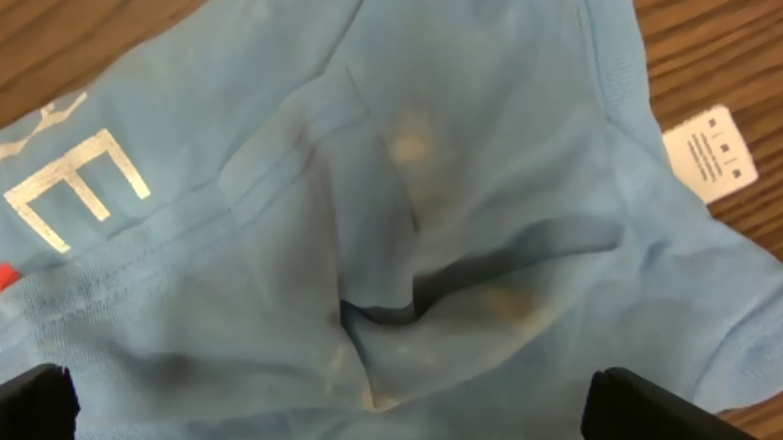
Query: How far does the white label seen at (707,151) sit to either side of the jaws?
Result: right 117 mm
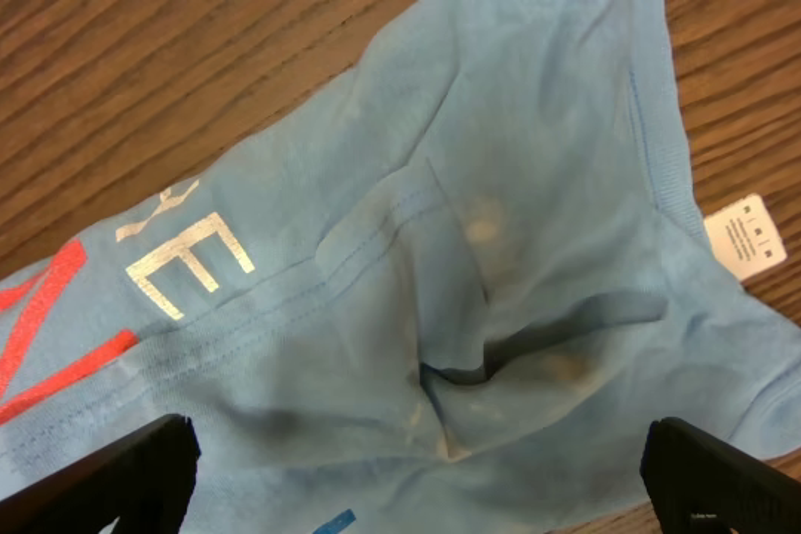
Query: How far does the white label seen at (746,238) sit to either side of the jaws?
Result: right 116 mm
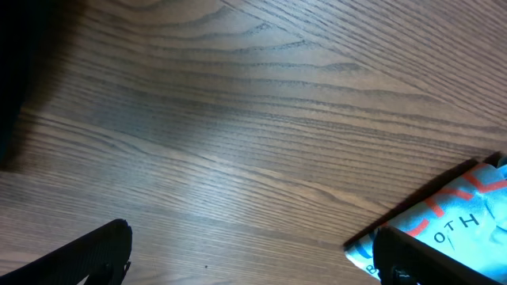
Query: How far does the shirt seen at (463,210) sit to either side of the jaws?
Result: right 210 mm
